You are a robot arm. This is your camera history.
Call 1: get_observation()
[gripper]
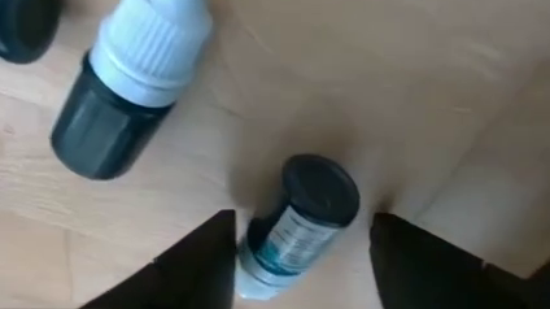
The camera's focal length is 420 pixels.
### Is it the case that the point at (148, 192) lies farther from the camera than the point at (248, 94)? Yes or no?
Yes.

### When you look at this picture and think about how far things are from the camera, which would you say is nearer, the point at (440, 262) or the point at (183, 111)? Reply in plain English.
The nearer one is the point at (440, 262).

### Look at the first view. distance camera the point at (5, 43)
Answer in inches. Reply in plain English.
Somewhere near 2.9 inches.

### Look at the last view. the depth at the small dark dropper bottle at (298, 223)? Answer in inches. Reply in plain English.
It's roughly 3.5 inches from the lens.

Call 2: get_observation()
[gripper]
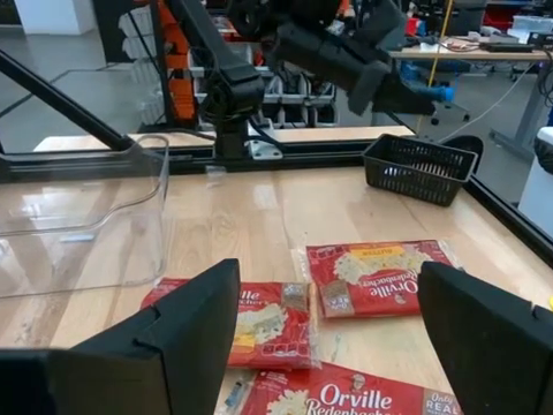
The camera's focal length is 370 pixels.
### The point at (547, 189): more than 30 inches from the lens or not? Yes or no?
Yes.

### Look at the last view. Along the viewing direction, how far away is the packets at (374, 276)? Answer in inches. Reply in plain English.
15.3 inches.

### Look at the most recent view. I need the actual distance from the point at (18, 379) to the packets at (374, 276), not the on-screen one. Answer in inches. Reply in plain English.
Looks like 15.0 inches.

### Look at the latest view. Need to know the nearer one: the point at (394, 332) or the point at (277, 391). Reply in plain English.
The point at (277, 391) is nearer the lens.

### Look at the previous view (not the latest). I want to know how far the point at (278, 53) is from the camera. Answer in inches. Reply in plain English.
Maybe 3.4 inches.

